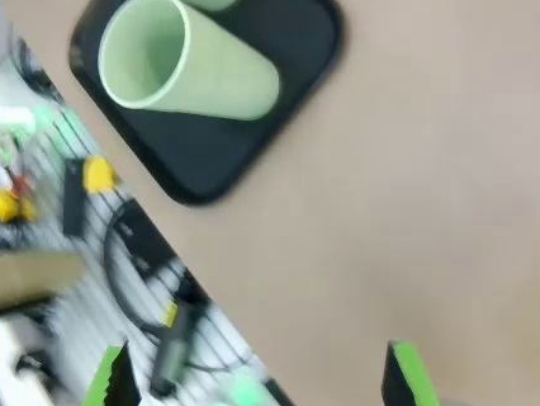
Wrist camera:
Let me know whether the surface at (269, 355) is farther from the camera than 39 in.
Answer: No
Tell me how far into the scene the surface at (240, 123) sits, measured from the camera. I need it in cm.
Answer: 45.5 cm
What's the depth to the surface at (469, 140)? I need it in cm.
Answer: 35.8 cm
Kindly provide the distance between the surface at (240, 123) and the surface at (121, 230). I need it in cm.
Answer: 35.9 cm
